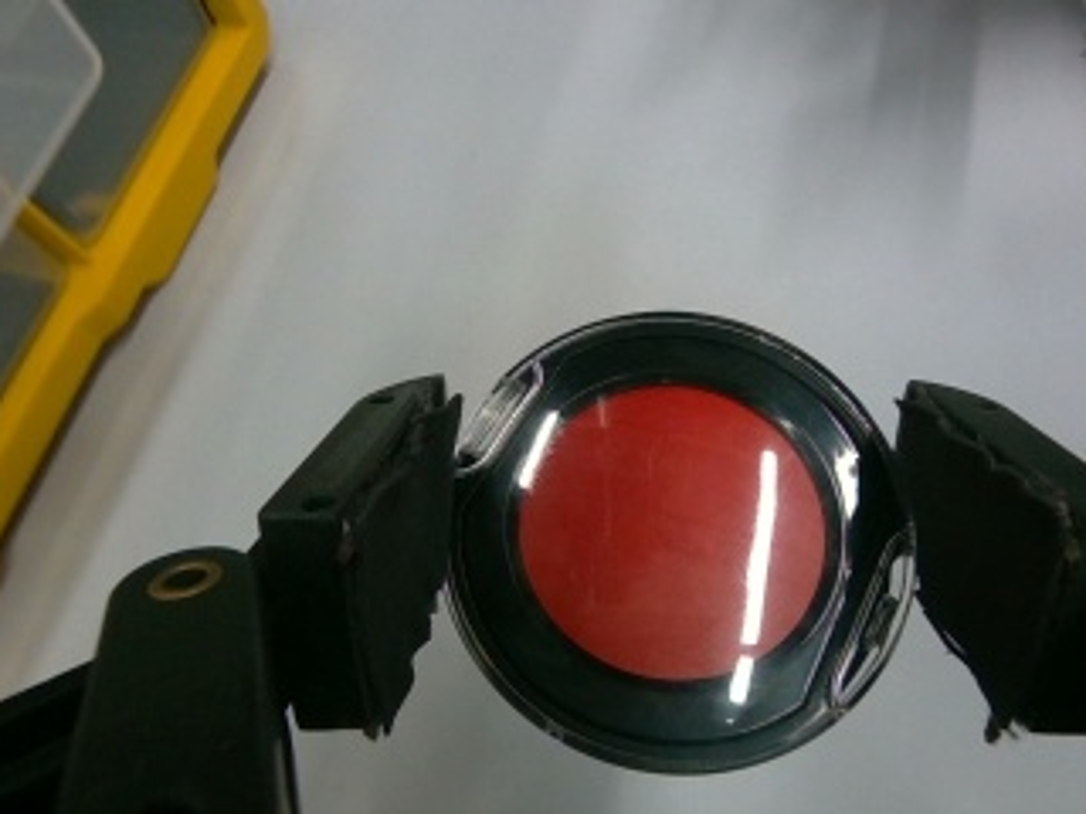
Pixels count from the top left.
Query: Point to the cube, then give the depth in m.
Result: Not visible
